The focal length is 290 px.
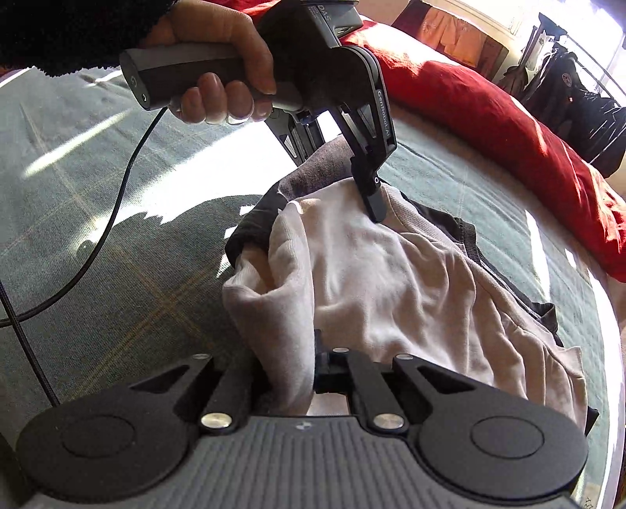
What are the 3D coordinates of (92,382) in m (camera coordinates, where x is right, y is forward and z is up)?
(-0.132, 0.135, -0.069)

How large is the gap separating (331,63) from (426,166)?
29.1 cm

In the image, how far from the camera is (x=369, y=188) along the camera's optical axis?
0.20 m

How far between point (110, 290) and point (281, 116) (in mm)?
188

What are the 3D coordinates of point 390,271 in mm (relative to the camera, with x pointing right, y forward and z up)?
(52, 172, -1)

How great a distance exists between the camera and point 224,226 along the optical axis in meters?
0.23

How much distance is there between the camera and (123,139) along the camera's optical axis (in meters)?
0.27

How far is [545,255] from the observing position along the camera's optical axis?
36.2 centimetres

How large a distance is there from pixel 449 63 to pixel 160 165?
2.651 feet

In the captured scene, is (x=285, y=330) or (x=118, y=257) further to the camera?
(x=118, y=257)

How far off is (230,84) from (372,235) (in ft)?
0.42

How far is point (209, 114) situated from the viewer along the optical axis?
0.15 metres

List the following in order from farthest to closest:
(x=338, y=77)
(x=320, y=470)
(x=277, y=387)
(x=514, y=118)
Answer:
(x=514, y=118)
(x=338, y=77)
(x=277, y=387)
(x=320, y=470)

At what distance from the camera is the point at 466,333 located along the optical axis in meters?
0.20

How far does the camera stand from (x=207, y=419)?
0.06m

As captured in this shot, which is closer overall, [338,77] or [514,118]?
[338,77]

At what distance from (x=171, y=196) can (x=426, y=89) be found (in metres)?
0.55

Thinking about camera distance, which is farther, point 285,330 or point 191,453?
point 285,330

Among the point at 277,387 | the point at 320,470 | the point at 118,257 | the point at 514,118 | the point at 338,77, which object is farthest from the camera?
the point at 514,118

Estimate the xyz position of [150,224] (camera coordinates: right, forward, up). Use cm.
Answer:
(-12.5, 21.0, 3.7)

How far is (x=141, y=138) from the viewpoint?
27.5 cm

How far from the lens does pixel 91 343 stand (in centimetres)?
14.8

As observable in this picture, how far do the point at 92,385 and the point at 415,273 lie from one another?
0.747 ft
